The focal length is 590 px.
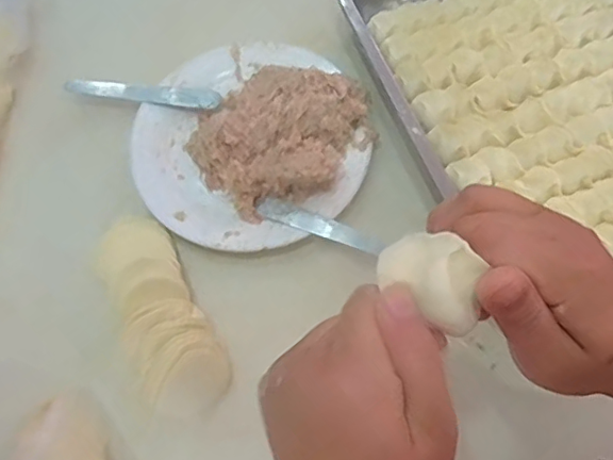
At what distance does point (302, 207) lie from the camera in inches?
21.16

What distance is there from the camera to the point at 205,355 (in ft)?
1.55

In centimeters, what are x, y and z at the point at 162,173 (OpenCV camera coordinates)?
(-13.7, -5.4, 56.3)

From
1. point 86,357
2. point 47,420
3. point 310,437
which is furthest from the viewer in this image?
point 86,357

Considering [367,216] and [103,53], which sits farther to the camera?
[103,53]

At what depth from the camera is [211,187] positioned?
554 millimetres

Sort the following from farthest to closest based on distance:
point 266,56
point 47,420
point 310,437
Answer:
point 266,56
point 47,420
point 310,437

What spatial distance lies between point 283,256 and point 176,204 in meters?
0.11

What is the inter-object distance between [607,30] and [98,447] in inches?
23.53

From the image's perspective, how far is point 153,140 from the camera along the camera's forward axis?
574mm

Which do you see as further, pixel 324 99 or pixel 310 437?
pixel 324 99

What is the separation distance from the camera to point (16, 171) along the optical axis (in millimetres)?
569

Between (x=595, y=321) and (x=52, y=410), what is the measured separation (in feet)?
1.29

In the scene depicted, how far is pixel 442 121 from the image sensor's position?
553 mm

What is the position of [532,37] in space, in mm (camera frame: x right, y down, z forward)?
(223, -189, 585)

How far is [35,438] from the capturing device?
43.5 centimetres

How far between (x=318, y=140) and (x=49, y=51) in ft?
1.02

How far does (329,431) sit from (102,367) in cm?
33.6

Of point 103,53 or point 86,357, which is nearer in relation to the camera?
point 86,357

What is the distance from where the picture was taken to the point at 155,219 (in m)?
0.54

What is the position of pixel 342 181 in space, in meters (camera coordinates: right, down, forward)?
(0.033, -0.044, 0.542)

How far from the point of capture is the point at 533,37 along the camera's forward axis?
58.6cm

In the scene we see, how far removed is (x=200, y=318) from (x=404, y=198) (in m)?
0.21
